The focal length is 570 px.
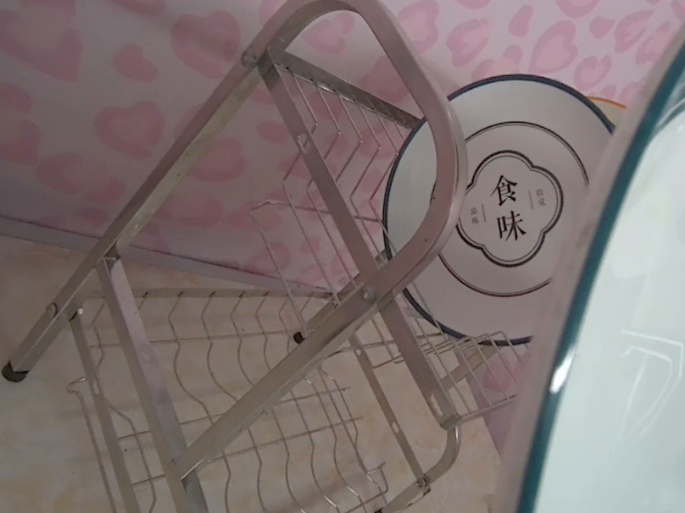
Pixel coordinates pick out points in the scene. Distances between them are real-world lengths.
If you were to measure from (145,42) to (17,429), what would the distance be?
0.31 m

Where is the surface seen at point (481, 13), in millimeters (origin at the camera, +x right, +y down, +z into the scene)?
(154, -252, 607)

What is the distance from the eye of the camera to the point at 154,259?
0.71m

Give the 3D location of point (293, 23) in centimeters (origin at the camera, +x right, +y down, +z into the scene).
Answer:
(-2.4, -12.6, 34.3)

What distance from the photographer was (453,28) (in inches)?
24.18

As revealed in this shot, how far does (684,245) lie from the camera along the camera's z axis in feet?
0.50

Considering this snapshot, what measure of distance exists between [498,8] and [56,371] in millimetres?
536

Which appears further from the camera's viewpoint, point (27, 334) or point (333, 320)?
point (27, 334)

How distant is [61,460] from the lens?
513 mm

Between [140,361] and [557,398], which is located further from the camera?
[140,361]

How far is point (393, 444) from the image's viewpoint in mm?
764

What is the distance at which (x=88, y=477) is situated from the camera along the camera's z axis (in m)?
0.52

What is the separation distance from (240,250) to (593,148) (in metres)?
0.49

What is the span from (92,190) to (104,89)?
0.12 metres

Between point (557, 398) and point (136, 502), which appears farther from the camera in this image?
point (136, 502)

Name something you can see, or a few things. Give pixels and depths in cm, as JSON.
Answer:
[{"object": "dish rack", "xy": [448, 161], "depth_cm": 26.9}, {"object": "black-ringed white plate", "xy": [508, 216], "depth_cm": 43.1}]

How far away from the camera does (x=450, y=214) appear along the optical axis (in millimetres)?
271

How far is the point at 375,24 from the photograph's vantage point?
30.1 cm
